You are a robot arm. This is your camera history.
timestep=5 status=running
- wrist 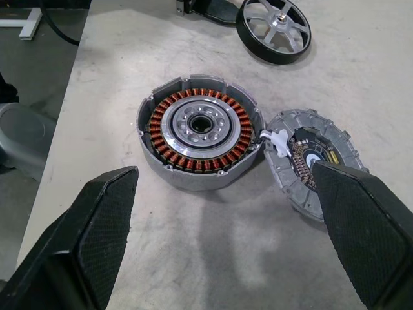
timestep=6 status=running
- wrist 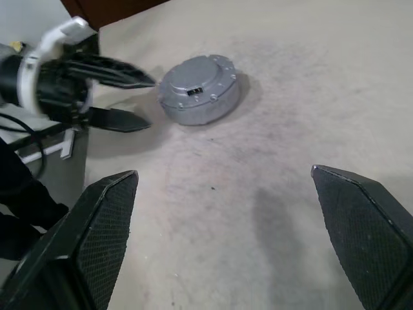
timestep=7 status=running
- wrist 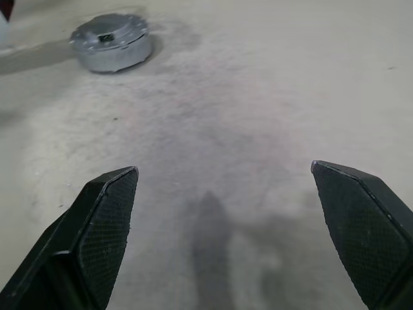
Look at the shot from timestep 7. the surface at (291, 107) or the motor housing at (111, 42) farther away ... The motor housing at (111, 42).
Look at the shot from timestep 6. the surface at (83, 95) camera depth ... 249 millimeters.
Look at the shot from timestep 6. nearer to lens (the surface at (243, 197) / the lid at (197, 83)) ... The surface at (243, 197).
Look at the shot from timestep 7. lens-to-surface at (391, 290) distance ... 60 millimeters.
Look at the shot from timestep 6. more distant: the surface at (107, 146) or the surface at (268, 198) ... The surface at (107, 146).
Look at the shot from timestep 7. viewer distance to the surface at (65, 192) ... 186 millimeters.
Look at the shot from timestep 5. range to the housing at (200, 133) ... 189 millimeters.
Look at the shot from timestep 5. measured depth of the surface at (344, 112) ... 241 millimeters.
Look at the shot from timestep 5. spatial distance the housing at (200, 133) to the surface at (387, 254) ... 141 millimeters.
